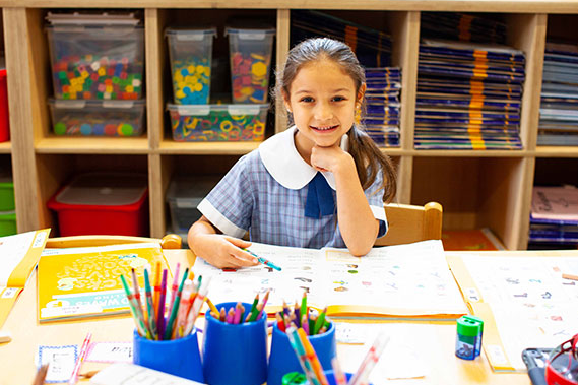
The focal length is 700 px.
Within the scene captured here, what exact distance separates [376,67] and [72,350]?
1585mm

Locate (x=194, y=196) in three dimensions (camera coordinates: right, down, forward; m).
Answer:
(-0.31, 0.01, 2.32)

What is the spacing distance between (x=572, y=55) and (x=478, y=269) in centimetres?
127

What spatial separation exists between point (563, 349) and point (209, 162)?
184cm

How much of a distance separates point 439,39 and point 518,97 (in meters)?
0.32

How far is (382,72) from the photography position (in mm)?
2192

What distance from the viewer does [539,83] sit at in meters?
2.19

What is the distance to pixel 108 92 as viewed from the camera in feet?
7.37

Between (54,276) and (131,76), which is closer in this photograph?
(54,276)

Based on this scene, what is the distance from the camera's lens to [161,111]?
7.10 ft

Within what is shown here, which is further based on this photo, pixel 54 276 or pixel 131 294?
pixel 54 276

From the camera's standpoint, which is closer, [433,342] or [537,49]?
[433,342]

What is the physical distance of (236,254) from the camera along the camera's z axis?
1.23m

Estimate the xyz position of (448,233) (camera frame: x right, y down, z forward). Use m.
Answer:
(0.60, 0.15, 2.63)

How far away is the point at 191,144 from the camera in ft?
7.30

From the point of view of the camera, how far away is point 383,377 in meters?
0.92

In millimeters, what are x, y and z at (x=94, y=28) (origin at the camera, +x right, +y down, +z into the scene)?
(-607, -512, 2177)

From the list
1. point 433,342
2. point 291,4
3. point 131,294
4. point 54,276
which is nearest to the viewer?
point 131,294

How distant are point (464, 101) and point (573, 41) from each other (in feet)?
1.59

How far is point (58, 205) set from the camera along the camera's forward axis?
7.43ft

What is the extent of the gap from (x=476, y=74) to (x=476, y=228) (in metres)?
0.71

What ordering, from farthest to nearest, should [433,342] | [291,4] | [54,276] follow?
[291,4] → [54,276] → [433,342]

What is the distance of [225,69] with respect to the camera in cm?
241
